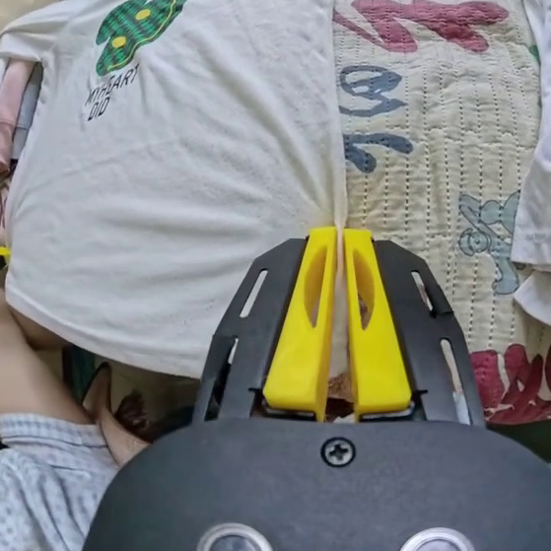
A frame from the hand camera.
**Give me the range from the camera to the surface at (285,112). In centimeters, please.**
25.3 cm.

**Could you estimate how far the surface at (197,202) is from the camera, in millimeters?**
277 mm.

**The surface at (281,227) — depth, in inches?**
9.7 in.

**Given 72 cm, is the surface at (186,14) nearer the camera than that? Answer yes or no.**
Yes.

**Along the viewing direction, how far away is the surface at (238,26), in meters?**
0.289 m.

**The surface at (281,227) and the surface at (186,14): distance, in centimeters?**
44.8 cm.

